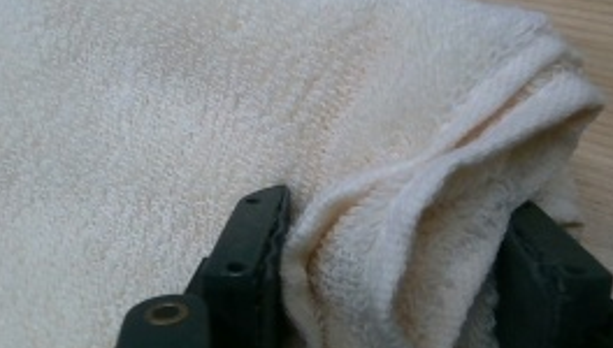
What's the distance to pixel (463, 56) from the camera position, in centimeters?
7.4 centimeters
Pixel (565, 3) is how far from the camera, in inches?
5.2 inches
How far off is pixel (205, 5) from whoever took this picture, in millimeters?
105 millimeters
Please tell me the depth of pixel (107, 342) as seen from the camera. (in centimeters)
8.0 centimeters
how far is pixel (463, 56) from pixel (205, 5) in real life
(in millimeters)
56 millimeters
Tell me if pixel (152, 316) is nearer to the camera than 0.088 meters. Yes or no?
yes
